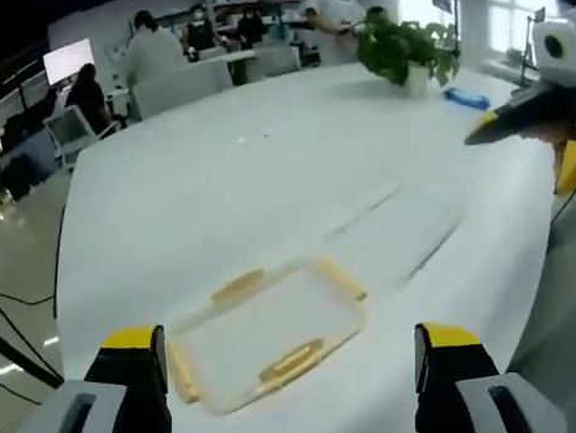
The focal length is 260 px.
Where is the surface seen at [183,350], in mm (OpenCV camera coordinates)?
(-105, 136, 225)

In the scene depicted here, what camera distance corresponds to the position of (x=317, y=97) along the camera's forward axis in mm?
805

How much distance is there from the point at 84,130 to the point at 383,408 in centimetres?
222.1

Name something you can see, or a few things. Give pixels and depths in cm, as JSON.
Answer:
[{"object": "white table", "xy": [256, 167], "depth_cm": 47.7}]

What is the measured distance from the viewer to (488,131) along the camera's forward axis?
19.2 cm

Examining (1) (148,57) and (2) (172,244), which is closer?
(2) (172,244)

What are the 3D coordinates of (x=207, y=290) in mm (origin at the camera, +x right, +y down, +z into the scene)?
(-93, 85, 284)

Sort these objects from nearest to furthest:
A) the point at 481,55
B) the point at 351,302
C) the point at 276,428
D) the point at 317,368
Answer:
1. the point at 276,428
2. the point at 317,368
3. the point at 351,302
4. the point at 481,55

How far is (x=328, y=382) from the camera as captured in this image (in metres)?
0.19

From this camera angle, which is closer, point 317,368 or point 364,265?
point 317,368

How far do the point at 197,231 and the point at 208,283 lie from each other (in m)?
0.10

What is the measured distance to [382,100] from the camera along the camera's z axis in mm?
738

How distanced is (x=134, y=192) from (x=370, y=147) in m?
0.49

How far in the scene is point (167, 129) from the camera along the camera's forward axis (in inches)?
29.43

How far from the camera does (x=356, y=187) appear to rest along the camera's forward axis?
398mm

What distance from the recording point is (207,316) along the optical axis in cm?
25.6

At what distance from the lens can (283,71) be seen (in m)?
2.38

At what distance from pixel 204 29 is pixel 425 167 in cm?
454.7
